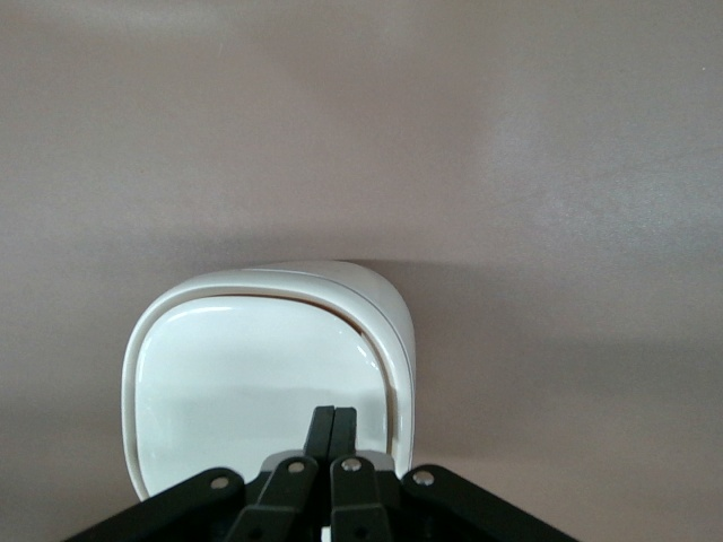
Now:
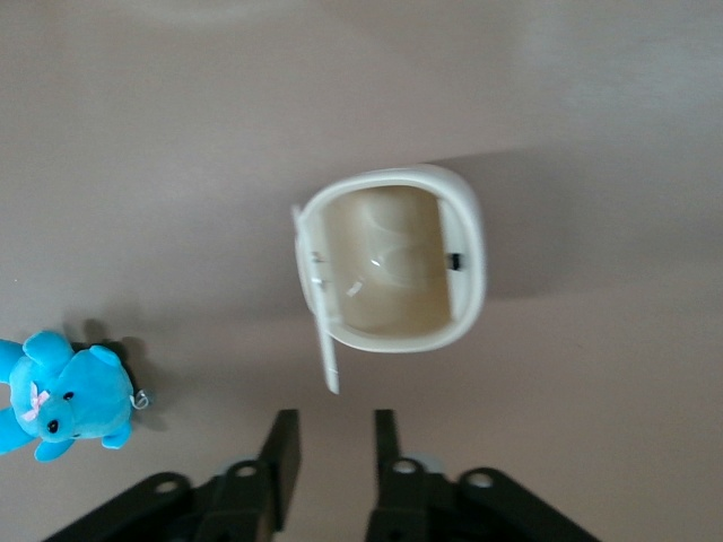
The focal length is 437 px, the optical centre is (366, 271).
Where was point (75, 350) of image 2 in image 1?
out of view
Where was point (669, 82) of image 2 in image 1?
[655, 221]
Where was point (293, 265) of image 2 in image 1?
hidden
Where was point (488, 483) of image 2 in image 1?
on the gripper
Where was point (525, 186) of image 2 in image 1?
[474, 314]
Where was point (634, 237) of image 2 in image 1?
[598, 400]
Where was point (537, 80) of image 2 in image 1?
[504, 186]
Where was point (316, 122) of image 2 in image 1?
[219, 181]
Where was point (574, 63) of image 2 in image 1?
[550, 176]
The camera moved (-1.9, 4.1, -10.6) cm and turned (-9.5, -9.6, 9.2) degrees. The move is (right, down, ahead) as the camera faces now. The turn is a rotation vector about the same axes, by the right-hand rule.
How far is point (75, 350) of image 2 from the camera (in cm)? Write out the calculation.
Same point in image 1: out of view, so can't triangulate
Depth by eye ~ 62.6 cm
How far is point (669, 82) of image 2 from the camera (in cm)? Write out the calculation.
Same point in image 1: (655, 221)
Lens distortion: small
Corrected for the turn = (655, 221) rotated by (9.5, 9.6, -9.2) degrees = (771, 71)
Parallax in x = 771 - 669 = 102 px
Pixels from centre = 771 - 366 = 405 px
Depth = (focal length * move right - pixels from centre * move ahead) / parallax = (437 * (-1.9) - 405 * (-10.6)) / 102 = (-830.3 - (-4293)) / 102 = 3462.7 / 102 = 33.9 cm
